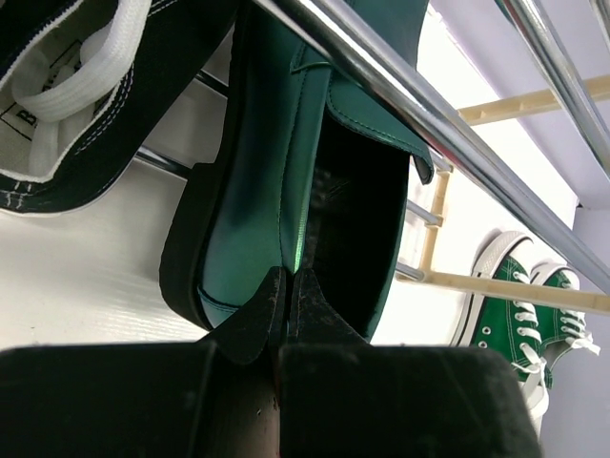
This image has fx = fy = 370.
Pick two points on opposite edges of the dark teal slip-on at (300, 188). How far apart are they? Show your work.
Actual size ~ 10.3 cm
Edges: (216, 162), (403, 221)
Apparent size = sqrt((403 - 216)**2 + (221 - 162)**2) = 196 px
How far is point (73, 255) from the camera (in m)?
0.204
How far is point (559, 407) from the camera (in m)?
0.661
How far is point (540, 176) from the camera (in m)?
0.598
